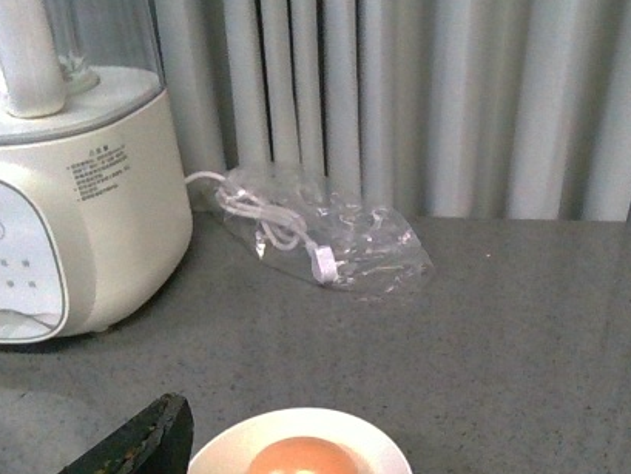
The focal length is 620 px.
| the white blender L-R distance from jaws | 22.7 centimeters to the left. |
| fingertip plane to the white blender | 28.0 centimeters. |
